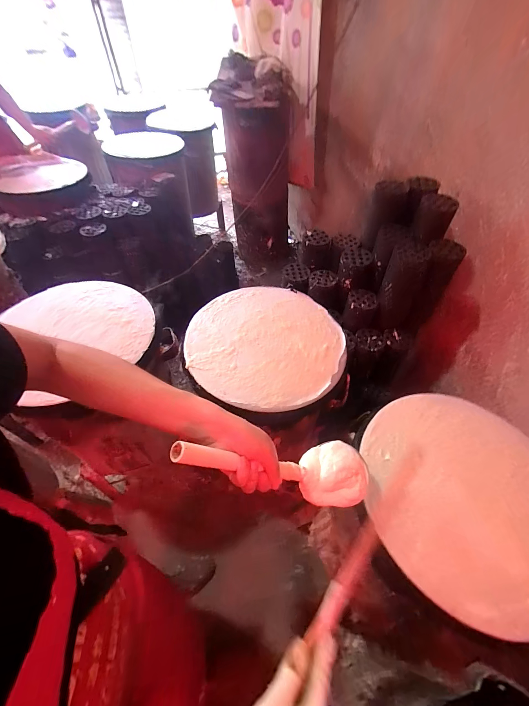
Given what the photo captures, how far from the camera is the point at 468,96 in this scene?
946mm

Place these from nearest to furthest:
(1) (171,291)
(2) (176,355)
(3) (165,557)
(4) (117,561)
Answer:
(4) (117,561) → (2) (176,355) → (3) (165,557) → (1) (171,291)

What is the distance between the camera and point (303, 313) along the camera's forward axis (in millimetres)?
741

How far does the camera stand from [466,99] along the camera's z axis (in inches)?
37.73

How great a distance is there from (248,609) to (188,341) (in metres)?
0.999

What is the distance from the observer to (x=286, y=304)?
2.526 ft

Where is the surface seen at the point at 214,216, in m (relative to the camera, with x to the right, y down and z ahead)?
(-0.386, -1.060, 2.238)

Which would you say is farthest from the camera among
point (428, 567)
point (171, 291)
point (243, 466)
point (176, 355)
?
point (171, 291)

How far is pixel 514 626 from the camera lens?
1.282ft

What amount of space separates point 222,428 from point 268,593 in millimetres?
1051

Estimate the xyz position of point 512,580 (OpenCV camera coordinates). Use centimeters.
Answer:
(36.3, 33.3, 42.2)

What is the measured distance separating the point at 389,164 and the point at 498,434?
3.954ft

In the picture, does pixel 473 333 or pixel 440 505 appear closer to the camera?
pixel 440 505

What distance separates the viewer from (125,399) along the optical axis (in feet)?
1.093

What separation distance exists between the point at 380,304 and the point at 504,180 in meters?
0.513

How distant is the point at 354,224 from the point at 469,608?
71.00 inches

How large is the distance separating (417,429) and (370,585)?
0.311 metres

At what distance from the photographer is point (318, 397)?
600mm

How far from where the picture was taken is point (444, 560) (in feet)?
1.425

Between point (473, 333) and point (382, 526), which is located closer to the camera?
point (382, 526)

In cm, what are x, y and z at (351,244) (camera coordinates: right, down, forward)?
(30.5, -37.9, 100.7)

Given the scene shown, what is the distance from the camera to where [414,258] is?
83.0 centimetres
